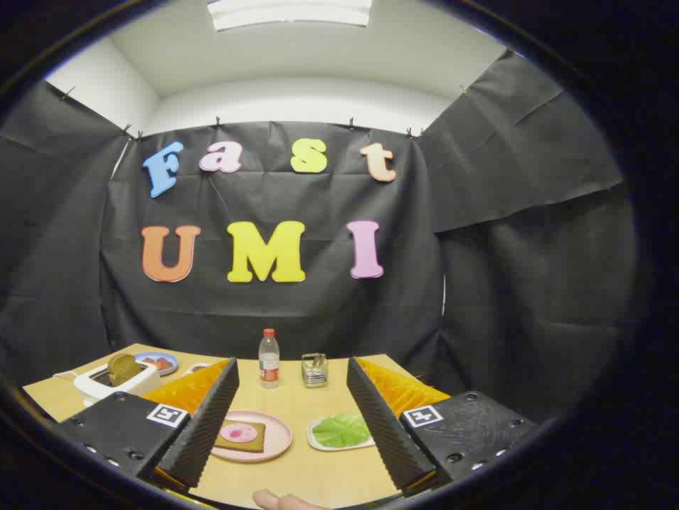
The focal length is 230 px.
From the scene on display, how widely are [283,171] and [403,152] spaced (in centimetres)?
72.9

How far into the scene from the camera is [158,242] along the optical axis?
0.843 meters

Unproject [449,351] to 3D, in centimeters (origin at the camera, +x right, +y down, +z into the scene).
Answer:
(58.4, 54.5, 95.9)

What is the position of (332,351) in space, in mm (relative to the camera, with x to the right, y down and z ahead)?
(-17, 537, 1019)

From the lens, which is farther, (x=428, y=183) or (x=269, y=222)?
(x=428, y=183)

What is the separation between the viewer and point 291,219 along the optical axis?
105.4cm

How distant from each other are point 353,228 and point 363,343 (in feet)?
2.158

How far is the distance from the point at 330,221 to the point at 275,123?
758mm

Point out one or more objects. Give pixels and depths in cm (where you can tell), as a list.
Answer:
- pink plate (280,440)
- white toaster (115,382)
- clear plastic bottle (269,359)
- small metal holder (314,370): 62.0 cm
- small white tray (317,440)
- blue plate (170,370): 50.3 cm

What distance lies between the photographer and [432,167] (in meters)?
1.138

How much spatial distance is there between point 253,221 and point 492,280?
1119 mm

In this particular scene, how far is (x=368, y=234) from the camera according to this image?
1.119 metres

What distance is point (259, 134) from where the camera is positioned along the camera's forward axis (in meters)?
1.051

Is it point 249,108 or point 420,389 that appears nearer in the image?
point 420,389

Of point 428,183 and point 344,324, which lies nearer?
point 344,324

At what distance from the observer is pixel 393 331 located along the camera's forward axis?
42.32 inches

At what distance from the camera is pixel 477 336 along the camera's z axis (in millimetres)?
818

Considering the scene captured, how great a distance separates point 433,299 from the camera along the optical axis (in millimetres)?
1091
